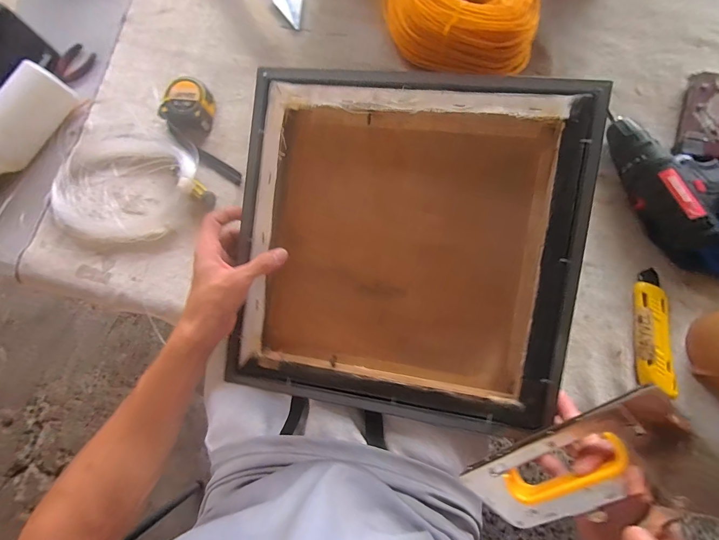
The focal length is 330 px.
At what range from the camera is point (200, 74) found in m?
0.52

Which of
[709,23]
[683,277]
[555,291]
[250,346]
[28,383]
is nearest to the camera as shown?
[555,291]

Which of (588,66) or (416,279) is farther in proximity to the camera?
(588,66)

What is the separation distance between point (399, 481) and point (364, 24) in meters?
0.65

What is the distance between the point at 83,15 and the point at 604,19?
83.6 centimetres

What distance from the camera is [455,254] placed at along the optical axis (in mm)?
341

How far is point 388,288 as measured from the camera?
1.140 ft

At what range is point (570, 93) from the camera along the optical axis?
11.62 inches

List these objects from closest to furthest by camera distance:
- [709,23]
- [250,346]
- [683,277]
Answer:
[250,346] < [683,277] < [709,23]

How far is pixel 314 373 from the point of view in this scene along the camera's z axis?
0.34 meters

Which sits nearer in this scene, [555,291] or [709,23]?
[555,291]

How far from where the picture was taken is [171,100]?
1.543 ft

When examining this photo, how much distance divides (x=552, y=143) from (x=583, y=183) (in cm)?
4.9

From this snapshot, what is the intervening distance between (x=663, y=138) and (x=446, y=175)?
0.35m

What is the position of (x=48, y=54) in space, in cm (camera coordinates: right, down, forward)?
(-49.4, -34.1, 51.9)

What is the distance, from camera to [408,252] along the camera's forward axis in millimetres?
346

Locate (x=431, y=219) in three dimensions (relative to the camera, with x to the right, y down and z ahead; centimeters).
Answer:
(7.4, -5.3, 34.1)

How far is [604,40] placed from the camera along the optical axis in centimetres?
48.3

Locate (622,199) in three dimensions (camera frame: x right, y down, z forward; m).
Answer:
(0.338, -0.091, 0.421)

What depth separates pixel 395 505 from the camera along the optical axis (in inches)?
13.63

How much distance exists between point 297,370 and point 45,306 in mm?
1473

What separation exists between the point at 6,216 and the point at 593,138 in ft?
2.39

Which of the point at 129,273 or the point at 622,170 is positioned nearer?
the point at 622,170
